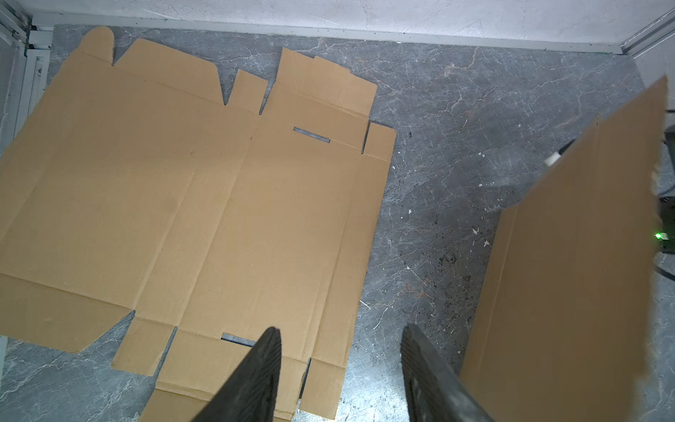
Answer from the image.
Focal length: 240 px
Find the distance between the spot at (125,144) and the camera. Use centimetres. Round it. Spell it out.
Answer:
Thirty-two centimetres.
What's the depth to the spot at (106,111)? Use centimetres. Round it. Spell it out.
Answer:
Thirty-three centimetres.
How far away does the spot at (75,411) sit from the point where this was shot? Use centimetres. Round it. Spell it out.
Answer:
Twenty-seven centimetres.
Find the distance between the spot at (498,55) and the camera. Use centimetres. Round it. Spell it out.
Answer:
Forty-seven centimetres.
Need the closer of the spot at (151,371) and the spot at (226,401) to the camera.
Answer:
The spot at (226,401).
